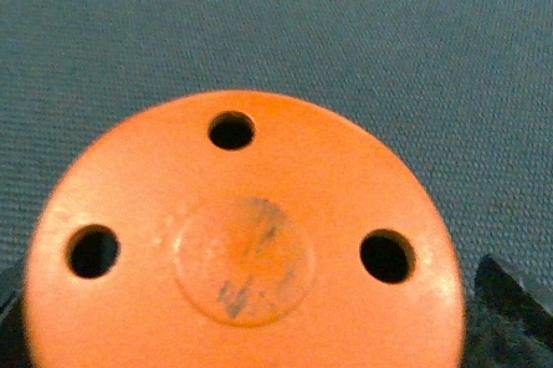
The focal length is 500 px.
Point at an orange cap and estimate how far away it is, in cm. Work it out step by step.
Position in the image: (246, 262)
Edge pixels: (29, 260), (456, 260)
Size in the image = 456 - 29 = 427 px
Physical size ≈ 5.9 cm
Distance = focal length · physical size / size in the image = 500 · 5.9 / 427 = 6.9 cm
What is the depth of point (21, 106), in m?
0.161
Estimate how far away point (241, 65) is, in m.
0.172
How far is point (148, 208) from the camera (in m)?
0.067
